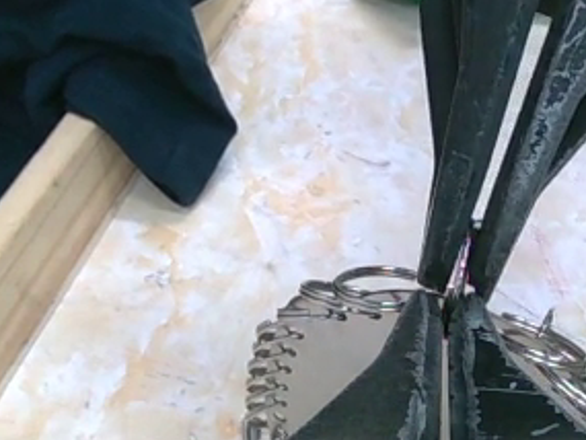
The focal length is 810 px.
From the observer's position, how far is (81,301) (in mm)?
391

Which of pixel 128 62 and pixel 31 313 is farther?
pixel 128 62

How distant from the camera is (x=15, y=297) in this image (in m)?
0.360

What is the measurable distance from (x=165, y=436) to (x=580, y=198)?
227 millimetres

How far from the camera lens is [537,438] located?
0.081 meters

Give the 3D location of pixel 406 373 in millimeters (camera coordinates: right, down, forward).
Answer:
(15, 20, 104)

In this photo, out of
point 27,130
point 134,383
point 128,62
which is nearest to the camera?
point 134,383

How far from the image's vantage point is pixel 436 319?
0.131 metres

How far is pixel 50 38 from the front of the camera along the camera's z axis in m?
0.396

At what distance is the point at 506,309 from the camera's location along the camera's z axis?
35.7 centimetres

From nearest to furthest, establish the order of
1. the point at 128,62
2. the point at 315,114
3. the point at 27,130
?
the point at 128,62
the point at 27,130
the point at 315,114

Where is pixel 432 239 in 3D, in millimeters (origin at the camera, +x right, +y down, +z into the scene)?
(26, 4, 145)

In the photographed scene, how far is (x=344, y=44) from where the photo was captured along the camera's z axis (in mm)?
500

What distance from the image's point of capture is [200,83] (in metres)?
0.406

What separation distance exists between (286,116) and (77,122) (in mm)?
117

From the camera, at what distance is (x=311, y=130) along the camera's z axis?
451 millimetres

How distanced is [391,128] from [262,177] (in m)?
0.077

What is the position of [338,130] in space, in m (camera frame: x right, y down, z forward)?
(0.026, -0.050, 0.448)

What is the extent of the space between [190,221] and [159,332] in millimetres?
65

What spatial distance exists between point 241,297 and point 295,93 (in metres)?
0.144

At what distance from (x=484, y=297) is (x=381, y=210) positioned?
0.258 metres
